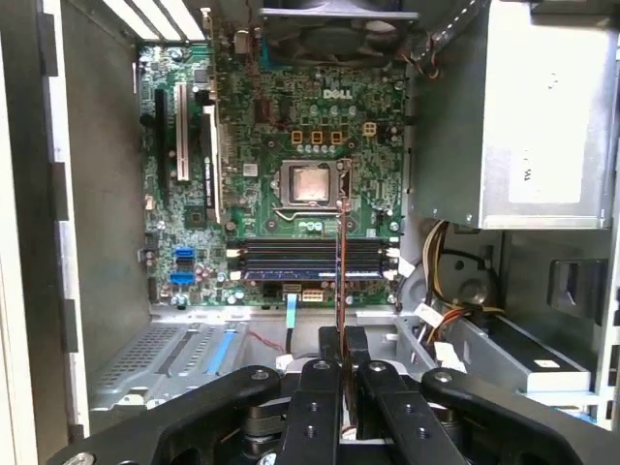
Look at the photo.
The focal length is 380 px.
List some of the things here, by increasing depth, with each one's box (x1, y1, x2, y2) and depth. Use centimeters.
black cooling fan: [261, 0, 418, 68], 24.3 cm
black RAM slot: [154, 89, 170, 206], 34.7 cm
green motherboard: [140, 22, 406, 306], 35.8 cm

